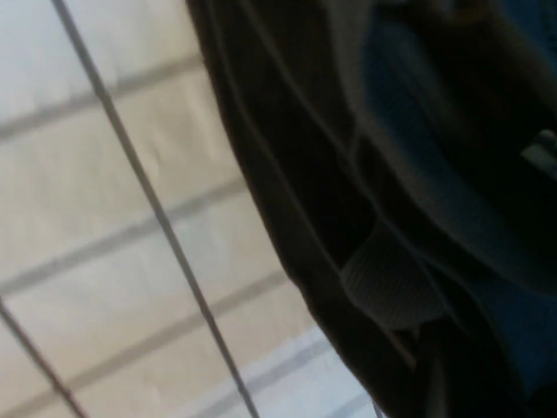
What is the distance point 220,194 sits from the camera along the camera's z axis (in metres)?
0.146

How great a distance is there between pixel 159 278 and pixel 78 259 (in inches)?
0.90

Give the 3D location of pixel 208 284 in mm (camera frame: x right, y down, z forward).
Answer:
(-21, 22, 156)

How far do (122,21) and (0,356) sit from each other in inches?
3.55

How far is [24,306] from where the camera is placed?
0.438ft

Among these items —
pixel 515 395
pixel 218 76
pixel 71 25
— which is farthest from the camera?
pixel 218 76

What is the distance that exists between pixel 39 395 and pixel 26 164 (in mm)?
67

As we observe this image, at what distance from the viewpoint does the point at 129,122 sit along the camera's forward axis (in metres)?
0.127

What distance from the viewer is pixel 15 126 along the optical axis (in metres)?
0.117

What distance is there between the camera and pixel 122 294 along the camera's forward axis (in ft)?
0.474

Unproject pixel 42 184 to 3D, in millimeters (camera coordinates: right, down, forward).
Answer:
(-56, -6, 124)

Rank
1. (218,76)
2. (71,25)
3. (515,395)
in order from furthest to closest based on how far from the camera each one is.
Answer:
(218,76), (71,25), (515,395)

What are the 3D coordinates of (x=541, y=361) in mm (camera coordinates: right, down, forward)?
(48, 28, 95)

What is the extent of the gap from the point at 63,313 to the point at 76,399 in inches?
1.17

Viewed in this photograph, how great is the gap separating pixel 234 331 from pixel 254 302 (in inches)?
0.45

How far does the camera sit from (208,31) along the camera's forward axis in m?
0.130

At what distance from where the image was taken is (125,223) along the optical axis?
0.449 feet

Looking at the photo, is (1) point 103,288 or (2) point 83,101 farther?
(1) point 103,288

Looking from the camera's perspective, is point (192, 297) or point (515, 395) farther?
point (192, 297)

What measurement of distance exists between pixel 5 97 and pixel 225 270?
0.243ft

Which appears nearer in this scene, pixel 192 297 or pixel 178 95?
pixel 178 95

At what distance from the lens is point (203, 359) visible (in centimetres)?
16.6

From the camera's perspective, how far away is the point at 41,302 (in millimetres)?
135
